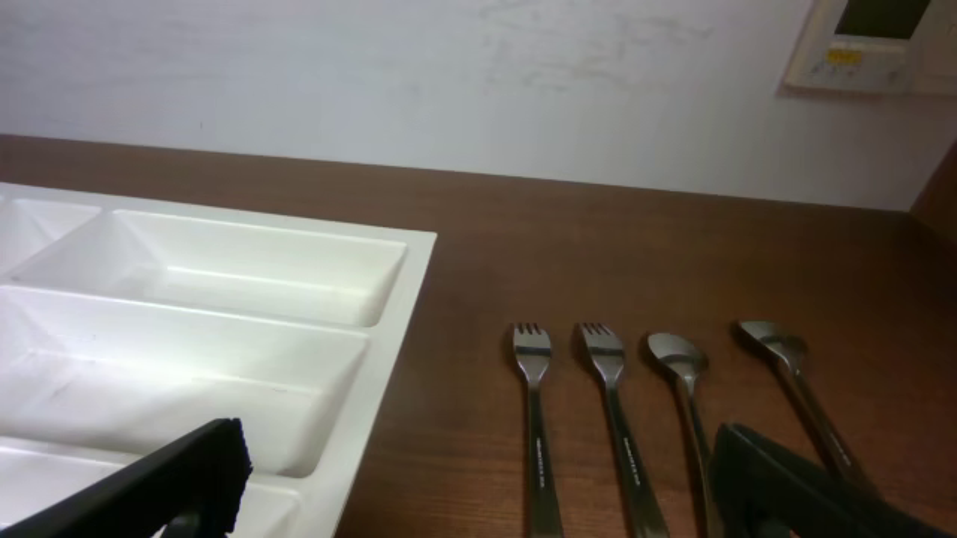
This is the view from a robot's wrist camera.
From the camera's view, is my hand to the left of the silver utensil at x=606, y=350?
yes

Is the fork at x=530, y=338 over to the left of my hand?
no

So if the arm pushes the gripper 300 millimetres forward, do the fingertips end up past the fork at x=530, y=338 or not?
yes

